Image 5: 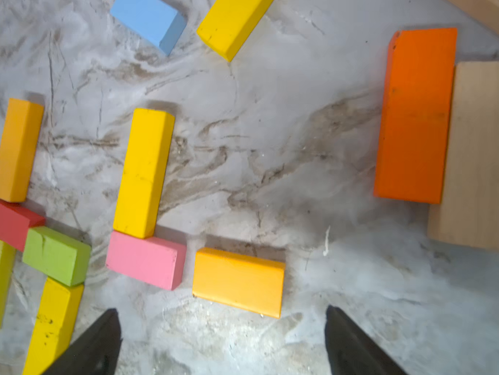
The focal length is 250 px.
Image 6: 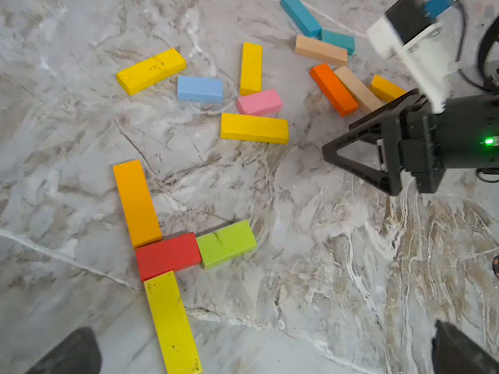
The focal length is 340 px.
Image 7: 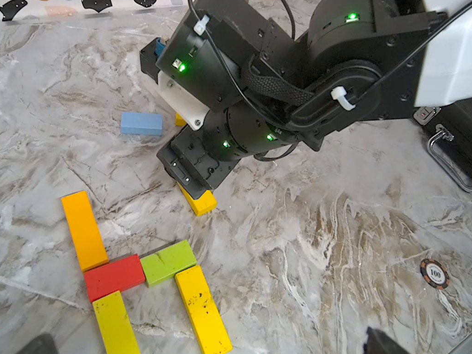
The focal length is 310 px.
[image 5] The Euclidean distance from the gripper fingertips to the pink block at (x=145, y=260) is 4 inches.
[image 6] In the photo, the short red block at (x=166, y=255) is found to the left of the gripper.
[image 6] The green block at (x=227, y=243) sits 14 inches from the camera.
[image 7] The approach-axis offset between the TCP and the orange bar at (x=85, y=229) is 9 inches.
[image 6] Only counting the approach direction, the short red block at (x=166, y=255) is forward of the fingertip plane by 8 inches.
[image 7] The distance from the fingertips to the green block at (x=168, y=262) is 11 inches.
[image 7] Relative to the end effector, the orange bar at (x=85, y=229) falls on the left.
